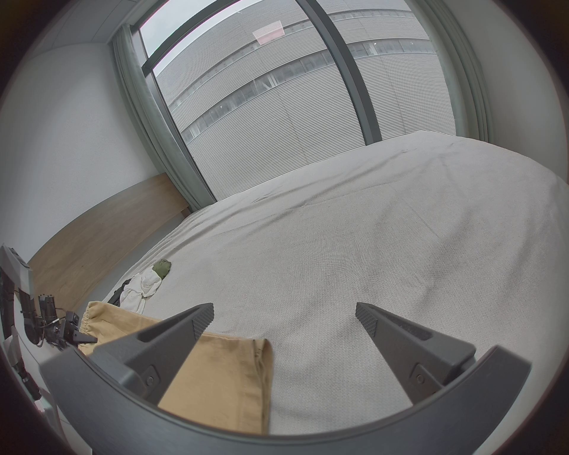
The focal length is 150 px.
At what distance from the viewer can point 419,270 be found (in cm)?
12.9

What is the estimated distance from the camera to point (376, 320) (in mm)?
67

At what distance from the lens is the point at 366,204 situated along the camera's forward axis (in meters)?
0.278

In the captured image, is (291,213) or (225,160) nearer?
(291,213)

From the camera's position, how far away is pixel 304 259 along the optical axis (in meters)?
0.230

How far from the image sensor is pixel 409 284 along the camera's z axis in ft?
0.406

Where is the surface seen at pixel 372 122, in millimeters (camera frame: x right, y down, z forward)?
(555, -665, 761)

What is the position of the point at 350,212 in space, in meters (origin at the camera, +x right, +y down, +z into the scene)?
(0.128, -0.031, 0.282)

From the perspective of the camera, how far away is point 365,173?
1.372ft

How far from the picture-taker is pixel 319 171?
648mm

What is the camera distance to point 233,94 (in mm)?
876

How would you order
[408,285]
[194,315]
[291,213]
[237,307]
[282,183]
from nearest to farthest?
[194,315]
[408,285]
[237,307]
[291,213]
[282,183]

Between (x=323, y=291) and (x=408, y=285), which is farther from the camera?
(x=323, y=291)

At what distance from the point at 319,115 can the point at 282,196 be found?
0.787m

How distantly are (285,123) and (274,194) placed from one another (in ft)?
2.296

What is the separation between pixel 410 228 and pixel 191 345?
265 mm

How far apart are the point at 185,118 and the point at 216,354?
62.20 inches

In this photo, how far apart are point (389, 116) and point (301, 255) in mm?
1133

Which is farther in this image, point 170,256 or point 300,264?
point 170,256

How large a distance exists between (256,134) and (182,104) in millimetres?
763

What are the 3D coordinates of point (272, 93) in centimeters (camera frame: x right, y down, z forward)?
(-7.9, -93.7, 85.2)

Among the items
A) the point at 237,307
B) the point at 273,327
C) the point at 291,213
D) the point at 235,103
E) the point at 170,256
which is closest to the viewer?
the point at 273,327

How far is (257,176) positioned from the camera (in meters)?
1.180
